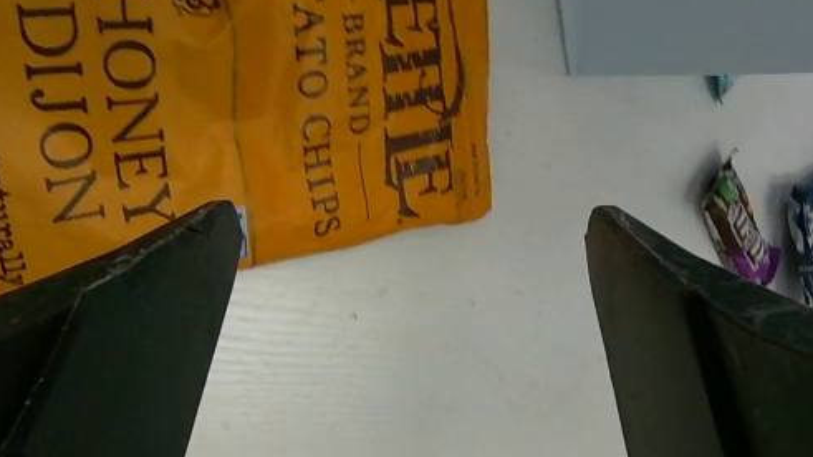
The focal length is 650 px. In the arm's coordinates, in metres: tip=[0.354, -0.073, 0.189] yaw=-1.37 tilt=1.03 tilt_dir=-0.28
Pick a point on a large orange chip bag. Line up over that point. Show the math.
Large orange chip bag: at (123, 72)
Going straight down, the gripper lands at: (214, 182)
Offset right in the picture ≈ -0.035 m
Offset up in the picture ≈ 0.040 m
Picture right, in the arm's axes = (cos(yaw), sin(yaw)) = (cos(-1.37), sin(-1.37)) = (0.199, -0.980)
Picture up, in the arm's axes = (-sin(yaw), cos(yaw)) = (0.980, 0.199)
Move = offset right * picture right + offset up * picture up = -0.035 * (0.199, -0.980) + 0.040 * (0.980, 0.199) = (0.032, 0.042) m
New position = tip + move = (0.354, -0.073) + (0.032, 0.042) = (0.386, -0.031) m
Length of the move = sqrt(0.032^2 + 0.042^2) = 0.053 m
Lined up already (within 0.02 m)? 0.053 >= 0.02, so no
